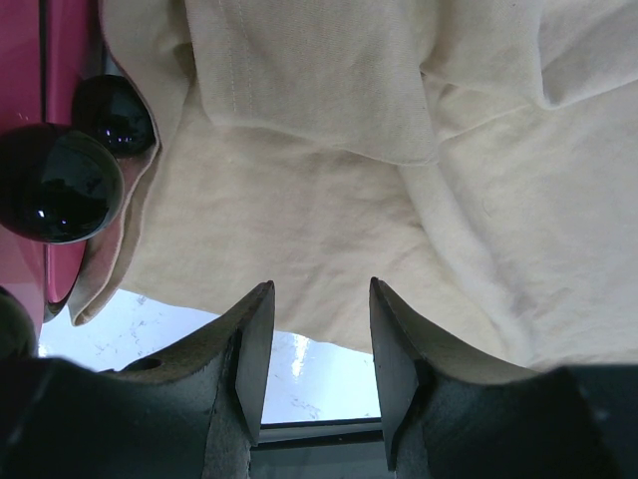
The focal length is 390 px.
- i need the depth for the surface at (74, 217)
- 3.8 inches
- depth of the surface at (615, 48)
- 7.8 inches
- depth of the surface at (359, 51)
- 5.3 inches
